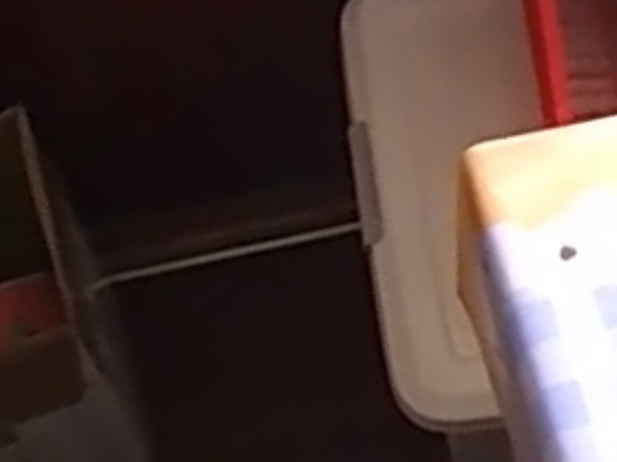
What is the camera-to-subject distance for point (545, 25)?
3.361ft

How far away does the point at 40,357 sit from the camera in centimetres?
108.7

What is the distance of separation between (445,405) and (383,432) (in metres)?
0.631

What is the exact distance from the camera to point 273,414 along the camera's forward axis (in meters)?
1.559

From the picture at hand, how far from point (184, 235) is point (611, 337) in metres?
0.903

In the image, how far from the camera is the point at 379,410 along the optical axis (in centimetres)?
157.0

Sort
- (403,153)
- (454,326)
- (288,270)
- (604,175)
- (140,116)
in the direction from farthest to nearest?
(288,270)
(140,116)
(403,153)
(454,326)
(604,175)

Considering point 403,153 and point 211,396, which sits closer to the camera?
point 403,153

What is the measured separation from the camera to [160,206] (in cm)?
140.8

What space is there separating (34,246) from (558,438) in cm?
81.5

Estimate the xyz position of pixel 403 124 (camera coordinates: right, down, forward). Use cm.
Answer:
(7.9, -8.8, 107.9)

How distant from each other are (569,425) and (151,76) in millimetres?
816

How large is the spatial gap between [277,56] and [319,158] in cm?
14.5

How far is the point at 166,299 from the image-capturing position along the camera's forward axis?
147.7 centimetres

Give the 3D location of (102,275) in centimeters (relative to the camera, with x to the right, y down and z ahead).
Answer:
(-22.1, 4.7, 144.4)

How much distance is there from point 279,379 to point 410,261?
0.564 metres

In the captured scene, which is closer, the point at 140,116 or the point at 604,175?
the point at 604,175

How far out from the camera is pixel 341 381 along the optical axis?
5.113ft

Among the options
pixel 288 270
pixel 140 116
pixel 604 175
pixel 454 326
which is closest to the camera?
pixel 604 175

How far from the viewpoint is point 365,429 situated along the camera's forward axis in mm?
1574

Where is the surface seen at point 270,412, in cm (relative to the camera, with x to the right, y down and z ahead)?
(-4.3, 21.3, 155.7)

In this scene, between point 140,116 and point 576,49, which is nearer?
point 576,49

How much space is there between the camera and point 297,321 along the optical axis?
1.517m
